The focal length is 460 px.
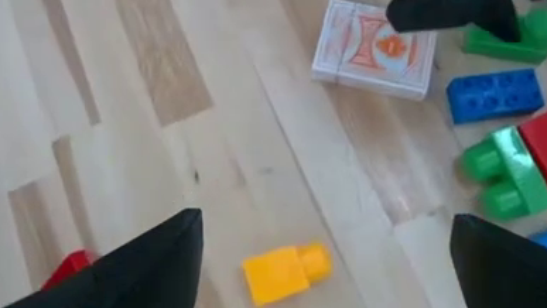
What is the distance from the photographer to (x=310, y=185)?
35.5cm

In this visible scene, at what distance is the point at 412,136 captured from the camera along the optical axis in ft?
1.18

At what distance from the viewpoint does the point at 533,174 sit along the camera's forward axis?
0.32 metres

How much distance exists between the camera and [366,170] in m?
0.35

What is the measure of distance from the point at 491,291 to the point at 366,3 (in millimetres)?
348

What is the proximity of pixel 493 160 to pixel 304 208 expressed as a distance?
0.465 ft

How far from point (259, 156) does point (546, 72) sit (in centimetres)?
24.5

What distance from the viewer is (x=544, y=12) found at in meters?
0.35

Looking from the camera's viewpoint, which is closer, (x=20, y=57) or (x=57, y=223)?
(x=57, y=223)

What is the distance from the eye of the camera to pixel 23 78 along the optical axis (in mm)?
394

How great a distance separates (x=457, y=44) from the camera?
0.38 m

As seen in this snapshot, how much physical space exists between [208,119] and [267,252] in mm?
117

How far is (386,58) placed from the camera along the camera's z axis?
36.0 cm

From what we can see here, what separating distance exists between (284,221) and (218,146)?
80 mm

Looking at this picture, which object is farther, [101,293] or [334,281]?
[334,281]

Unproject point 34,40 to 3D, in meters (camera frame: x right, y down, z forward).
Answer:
(-0.208, -0.099, 0.404)

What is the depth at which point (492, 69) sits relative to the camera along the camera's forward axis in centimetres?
37.2

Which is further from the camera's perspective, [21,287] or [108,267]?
[21,287]

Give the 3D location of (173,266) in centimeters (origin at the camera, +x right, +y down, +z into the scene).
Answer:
(-1.8, 2.1, 8.5)

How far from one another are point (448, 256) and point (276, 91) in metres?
0.18

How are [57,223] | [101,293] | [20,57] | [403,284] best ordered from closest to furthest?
[101,293] → [403,284] → [57,223] → [20,57]

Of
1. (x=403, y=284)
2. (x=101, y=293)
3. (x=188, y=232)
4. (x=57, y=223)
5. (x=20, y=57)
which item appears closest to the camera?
(x=101, y=293)

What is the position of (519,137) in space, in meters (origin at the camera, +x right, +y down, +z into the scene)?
(0.176, -0.012, 0.323)
